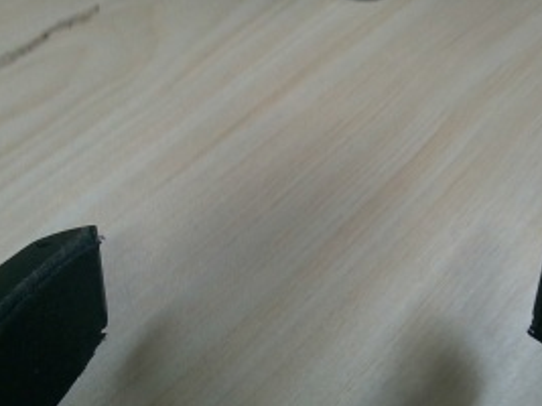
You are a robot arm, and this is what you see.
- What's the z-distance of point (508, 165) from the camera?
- Along the camera's viewing axis, point (508, 165) is 144 mm out.
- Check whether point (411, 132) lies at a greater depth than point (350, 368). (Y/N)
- Y
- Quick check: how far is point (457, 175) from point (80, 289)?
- Measured point to point, point (457, 175) and point (80, 289) are 116 mm apart.
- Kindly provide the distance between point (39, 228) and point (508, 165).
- The segment joining point (39, 228) and point (508, 165) has a length of 148 mm.
